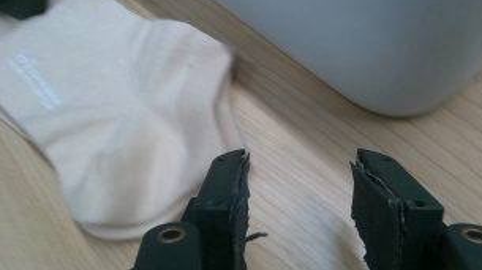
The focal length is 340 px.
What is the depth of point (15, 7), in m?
0.182
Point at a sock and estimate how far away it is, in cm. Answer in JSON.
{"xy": [119, 103], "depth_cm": 15.4}
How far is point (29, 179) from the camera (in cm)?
14.9
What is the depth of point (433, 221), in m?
0.070
